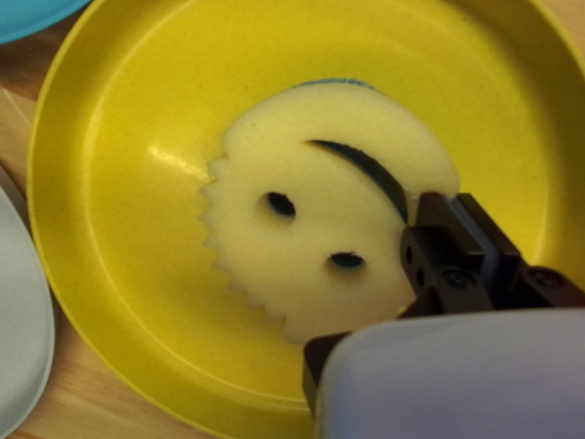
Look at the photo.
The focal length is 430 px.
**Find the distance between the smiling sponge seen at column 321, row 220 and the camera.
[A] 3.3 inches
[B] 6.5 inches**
[B]

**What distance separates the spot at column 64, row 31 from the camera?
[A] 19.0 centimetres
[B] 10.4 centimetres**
[A]

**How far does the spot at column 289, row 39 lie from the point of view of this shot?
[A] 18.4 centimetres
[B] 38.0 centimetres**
[A]

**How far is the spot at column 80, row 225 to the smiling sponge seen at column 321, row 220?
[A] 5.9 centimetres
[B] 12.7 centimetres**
[B]

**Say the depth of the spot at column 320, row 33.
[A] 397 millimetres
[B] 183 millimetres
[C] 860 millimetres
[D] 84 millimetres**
[B]

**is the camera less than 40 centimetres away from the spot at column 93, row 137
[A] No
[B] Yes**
[B]

